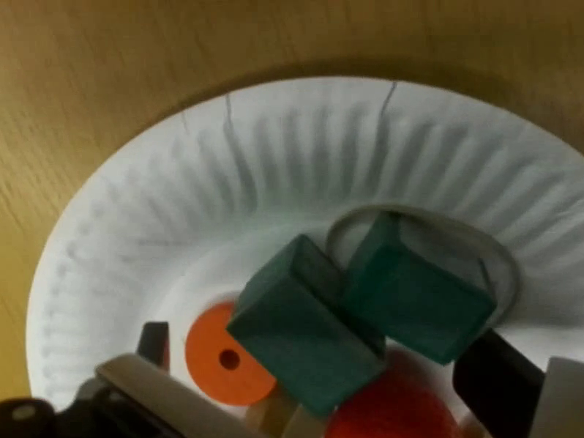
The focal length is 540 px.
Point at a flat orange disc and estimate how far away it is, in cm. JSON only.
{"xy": [208, 355], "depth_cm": 20.1}
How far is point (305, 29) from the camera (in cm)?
15.9
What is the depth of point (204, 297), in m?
0.199
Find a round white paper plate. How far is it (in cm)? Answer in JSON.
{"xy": [108, 248], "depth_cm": 19.3}
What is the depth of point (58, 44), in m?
0.182
